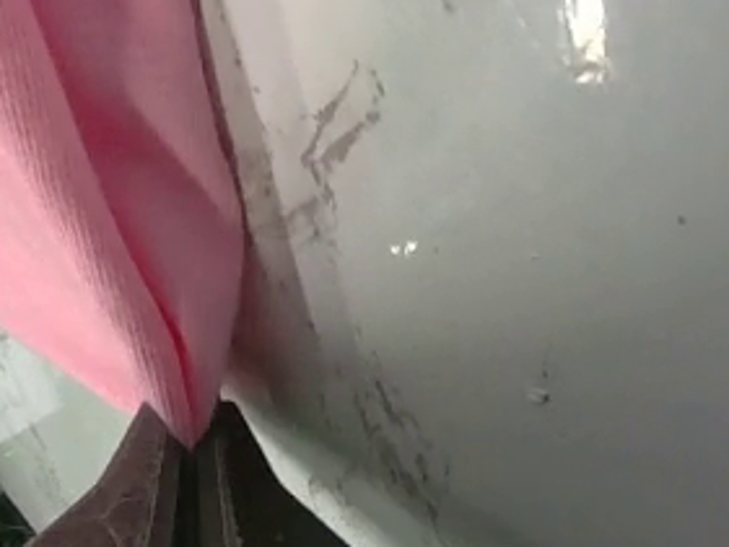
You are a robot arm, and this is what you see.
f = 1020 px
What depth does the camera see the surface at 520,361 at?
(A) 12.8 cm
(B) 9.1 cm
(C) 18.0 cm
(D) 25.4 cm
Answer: B
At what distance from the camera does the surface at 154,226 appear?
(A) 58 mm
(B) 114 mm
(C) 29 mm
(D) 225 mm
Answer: B
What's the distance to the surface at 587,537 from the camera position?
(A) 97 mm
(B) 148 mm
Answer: A
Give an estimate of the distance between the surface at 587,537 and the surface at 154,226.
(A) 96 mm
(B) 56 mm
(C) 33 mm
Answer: B
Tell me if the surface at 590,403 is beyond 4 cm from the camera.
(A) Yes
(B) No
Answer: A
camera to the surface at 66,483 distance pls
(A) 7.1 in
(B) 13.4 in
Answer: B
